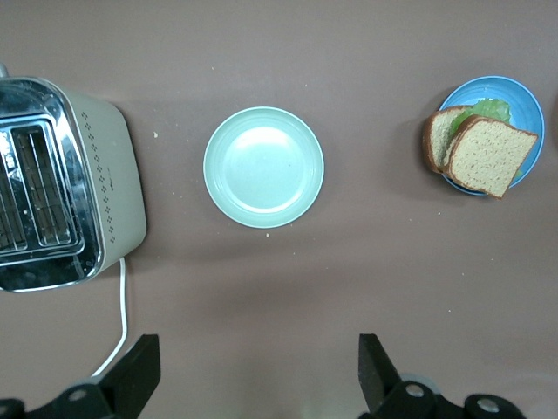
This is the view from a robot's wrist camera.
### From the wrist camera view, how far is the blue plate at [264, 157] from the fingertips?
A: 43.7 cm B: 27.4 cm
A

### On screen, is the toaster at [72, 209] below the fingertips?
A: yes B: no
B

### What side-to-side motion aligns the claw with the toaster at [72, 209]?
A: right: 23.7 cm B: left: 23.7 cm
B

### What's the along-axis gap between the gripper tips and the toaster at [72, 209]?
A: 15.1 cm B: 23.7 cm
B

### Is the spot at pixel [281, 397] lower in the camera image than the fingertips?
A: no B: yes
B

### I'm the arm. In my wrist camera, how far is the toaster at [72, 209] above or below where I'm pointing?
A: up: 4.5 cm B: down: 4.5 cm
A

